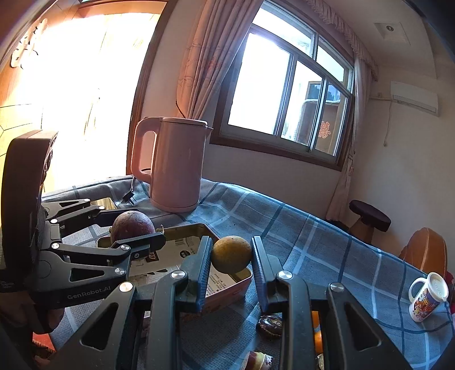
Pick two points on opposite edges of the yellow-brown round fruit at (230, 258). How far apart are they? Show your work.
True size: about 2.5 cm
Edges: (228, 274), (235, 235)
Size in the image = sqrt((235 - 228)^2 + (274 - 235)^2) = 40 px
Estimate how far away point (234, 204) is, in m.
0.466
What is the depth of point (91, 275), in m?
0.078
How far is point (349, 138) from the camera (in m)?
1.804
